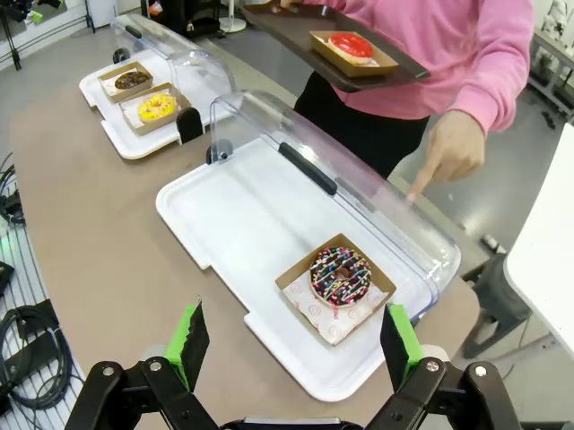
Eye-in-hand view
I need to know which is nearer the camera, the cardboard box at [122, 94] or the sprinkled chocolate donut at [339, 270].
(A) the sprinkled chocolate donut
(B) the cardboard box
A
Tell me the width of the sprinkled chocolate donut at [339, 270] in the real world.
(A) 0.05 meters
(B) 0.09 meters
B
How far back from the lens is the cardboard tray at [160, 123]?
(A) 1.02 meters
(B) 1.58 meters
(C) 0.66 meters
(D) 2.44 meters
C
